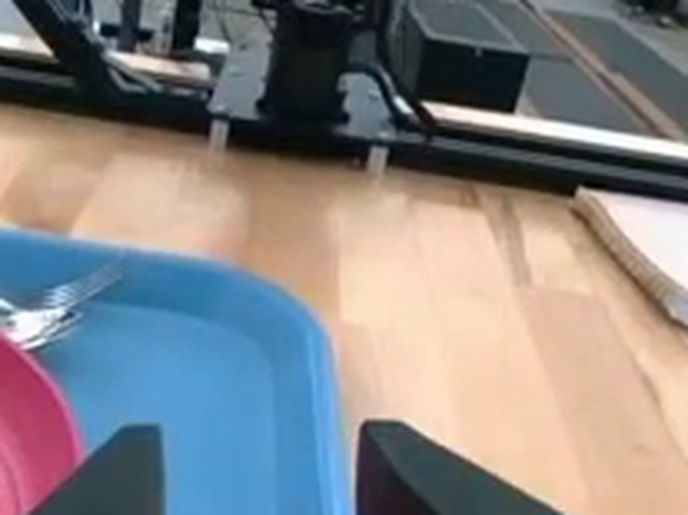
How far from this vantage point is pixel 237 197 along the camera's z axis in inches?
25.47

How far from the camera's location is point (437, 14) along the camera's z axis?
8.874 feet

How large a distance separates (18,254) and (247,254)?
0.134 m

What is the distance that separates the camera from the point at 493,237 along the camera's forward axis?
2.182 feet

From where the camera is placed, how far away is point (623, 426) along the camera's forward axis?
0.488 metres

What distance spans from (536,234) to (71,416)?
0.418 metres

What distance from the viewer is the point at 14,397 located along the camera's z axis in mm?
346

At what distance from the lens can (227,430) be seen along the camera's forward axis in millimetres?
413

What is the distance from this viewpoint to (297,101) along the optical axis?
737mm

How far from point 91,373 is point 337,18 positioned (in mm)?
358

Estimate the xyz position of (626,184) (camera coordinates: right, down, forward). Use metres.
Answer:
(0.189, -0.049, 0.778)

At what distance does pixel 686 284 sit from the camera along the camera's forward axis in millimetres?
622

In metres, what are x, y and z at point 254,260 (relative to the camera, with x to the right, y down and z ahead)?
(-0.049, 0.002, 0.566)

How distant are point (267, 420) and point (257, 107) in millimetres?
355

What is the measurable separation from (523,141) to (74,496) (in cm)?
75.2

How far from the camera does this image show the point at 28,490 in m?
0.315

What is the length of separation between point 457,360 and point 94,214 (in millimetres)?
212

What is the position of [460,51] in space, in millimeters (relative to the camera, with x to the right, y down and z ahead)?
(237, -442, 2392)
